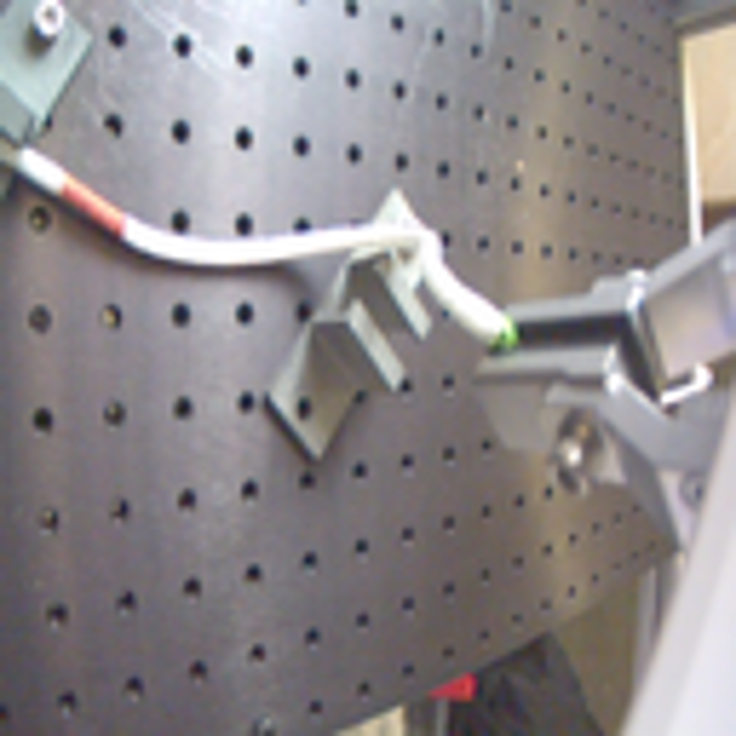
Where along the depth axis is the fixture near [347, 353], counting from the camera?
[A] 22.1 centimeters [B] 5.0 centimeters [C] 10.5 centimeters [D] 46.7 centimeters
[A]
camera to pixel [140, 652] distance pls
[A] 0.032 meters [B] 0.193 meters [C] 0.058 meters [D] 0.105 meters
[B]
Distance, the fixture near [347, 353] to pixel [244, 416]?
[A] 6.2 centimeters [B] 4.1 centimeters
[B]
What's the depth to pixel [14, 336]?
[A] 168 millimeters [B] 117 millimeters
[A]
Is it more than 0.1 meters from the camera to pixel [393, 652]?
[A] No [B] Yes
[B]
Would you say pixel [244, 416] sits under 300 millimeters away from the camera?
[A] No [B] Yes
[B]
